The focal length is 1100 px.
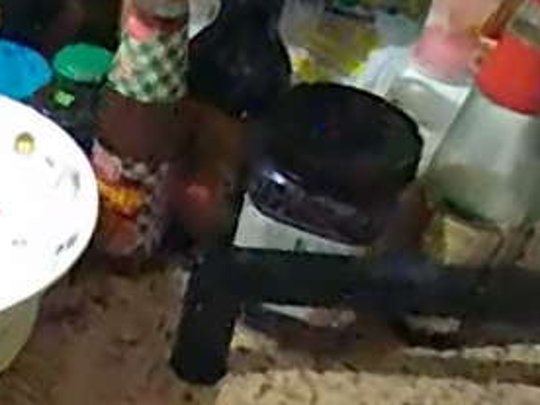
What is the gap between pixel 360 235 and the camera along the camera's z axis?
65.3cm

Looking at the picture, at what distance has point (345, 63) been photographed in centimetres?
70.8

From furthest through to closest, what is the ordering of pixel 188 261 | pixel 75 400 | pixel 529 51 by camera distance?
pixel 529 51
pixel 188 261
pixel 75 400

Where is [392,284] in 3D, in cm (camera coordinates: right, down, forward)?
(7.1, 4.9, 67.2)

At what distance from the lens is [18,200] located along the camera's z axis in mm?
592

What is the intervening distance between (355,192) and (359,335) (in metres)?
0.086

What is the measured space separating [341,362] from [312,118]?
0.506 ft

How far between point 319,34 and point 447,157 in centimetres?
11.2

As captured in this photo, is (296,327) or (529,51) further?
(529,51)

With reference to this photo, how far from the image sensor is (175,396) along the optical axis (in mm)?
644

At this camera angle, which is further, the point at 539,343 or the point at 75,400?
the point at 539,343

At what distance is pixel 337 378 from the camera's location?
68.4 cm

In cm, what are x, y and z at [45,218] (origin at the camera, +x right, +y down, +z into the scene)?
(-12.0, 0.9, 58.0)

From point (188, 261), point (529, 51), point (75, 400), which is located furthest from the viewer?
point (529, 51)

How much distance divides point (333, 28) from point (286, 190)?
0.113 metres

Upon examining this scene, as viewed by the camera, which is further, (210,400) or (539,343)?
(539,343)

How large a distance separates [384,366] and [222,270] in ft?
0.378

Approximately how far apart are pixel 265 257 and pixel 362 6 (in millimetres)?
166

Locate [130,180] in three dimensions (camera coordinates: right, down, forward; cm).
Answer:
(-8.4, -1.3, 65.9)

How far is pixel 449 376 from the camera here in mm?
708

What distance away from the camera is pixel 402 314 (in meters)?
0.689

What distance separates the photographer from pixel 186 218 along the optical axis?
0.678 metres

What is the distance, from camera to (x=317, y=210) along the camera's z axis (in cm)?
65.3
